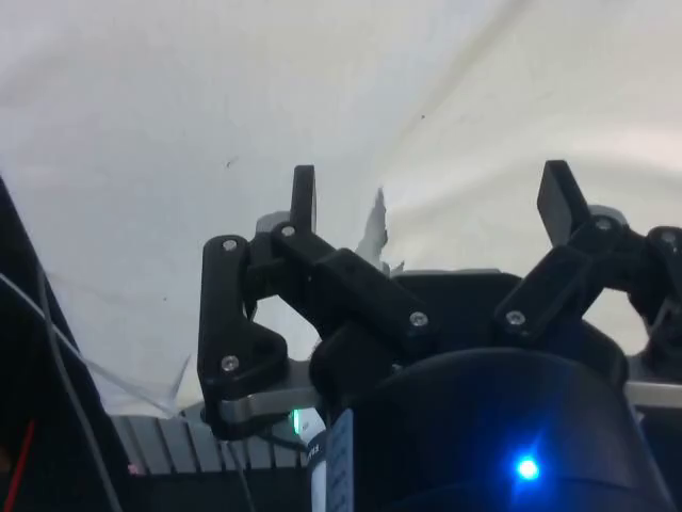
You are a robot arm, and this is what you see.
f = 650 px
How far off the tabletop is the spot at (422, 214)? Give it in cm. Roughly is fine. about 0 cm
